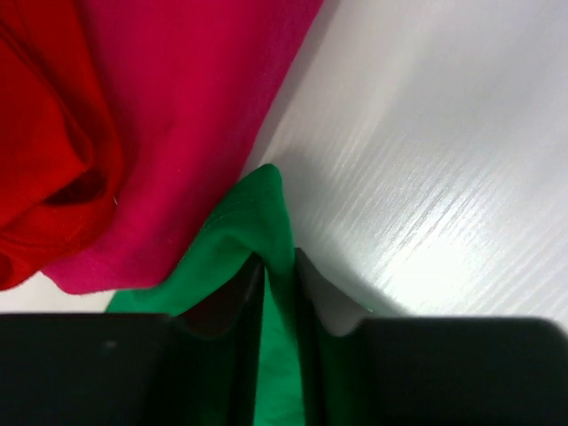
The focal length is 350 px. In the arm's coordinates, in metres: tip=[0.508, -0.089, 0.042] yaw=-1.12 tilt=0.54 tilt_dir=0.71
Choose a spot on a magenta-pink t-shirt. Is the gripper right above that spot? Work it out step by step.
Magenta-pink t-shirt: at (195, 106)
Where the gripper would land: (276, 257)
Gap right in the image: about -0.024 m
Gap up in the image: about 0.062 m
Image right, in the arm's axes = (cos(yaw), sin(yaw)) = (cos(-1.12), sin(-1.12)) = (0.436, -0.900)
Image up, in the arm's axes = (-sin(yaw), cos(yaw)) = (0.900, 0.436)
Move = gap right * image right + gap up * image up = -0.024 * (0.436, -0.900) + 0.062 * (0.900, 0.436) = (0.045, 0.049) m
New position = tip + move = (0.508, -0.089) + (0.045, 0.049) = (0.553, -0.040) m
Distance to move = sqrt(0.045^2 + 0.049^2) = 0.067 m
Lined up (within 0.02 m)? 0.067 >= 0.02, so no
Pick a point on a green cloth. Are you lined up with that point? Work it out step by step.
Green cloth: at (257, 209)
Where the gripper would land: (276, 257)
Gap right in the image: about -0.009 m
Gap up in the image: about 0.021 m
Image right, in the arm's axes = (cos(yaw), sin(yaw)) = (cos(-1.12), sin(-1.12)) = (0.436, -0.900)
Image up, in the arm's axes = (-sin(yaw), cos(yaw)) = (0.900, 0.436)
Move = gap right * image right + gap up * image up = -0.009 * (0.436, -0.900) + 0.021 * (0.900, 0.436) = (0.015, 0.017) m
New position = tip + move = (0.508, -0.089) + (0.015, 0.017) = (0.523, -0.072) m
Distance to move = sqrt(0.015^2 + 0.017^2) = 0.023 m
Lined up (within 0.02 m)? 0.023 >= 0.02, so no
